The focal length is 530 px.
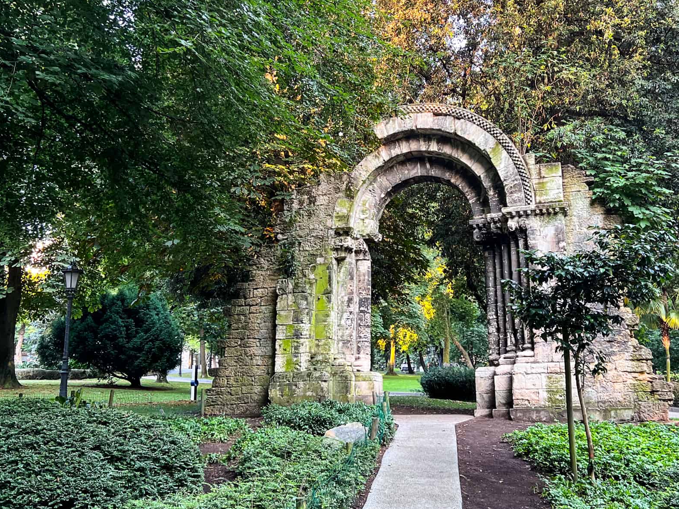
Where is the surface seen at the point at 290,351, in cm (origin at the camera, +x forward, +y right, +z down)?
(1045, -98, 194)

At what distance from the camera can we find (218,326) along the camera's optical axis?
830 inches

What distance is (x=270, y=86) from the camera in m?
7.40

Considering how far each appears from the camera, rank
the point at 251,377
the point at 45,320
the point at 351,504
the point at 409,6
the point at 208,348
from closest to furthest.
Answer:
the point at 351,504 < the point at 251,377 < the point at 409,6 < the point at 45,320 < the point at 208,348

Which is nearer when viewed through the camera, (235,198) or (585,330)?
(585,330)

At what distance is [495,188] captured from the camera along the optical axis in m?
10.5

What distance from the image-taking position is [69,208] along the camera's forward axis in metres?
7.92

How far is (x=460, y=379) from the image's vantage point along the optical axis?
17.7m

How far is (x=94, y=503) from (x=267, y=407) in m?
5.91

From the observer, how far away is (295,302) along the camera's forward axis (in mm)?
10623

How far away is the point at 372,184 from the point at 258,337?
13.2ft

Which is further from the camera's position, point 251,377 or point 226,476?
point 251,377

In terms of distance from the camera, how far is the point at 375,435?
6910mm

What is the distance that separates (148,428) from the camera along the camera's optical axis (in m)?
5.19

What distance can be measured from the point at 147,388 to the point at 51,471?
18052 mm

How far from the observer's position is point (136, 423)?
521cm

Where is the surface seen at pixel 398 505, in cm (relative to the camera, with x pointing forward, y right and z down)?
(489, 55, 233)

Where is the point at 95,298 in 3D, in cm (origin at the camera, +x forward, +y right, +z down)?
(1544, -728, 130)

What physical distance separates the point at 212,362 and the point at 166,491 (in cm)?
4879

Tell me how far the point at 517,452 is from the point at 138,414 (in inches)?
187

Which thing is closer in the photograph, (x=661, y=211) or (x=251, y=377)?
(x=661, y=211)

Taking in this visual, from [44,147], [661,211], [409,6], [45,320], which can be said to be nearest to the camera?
[44,147]

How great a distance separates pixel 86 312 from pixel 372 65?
14.8 m
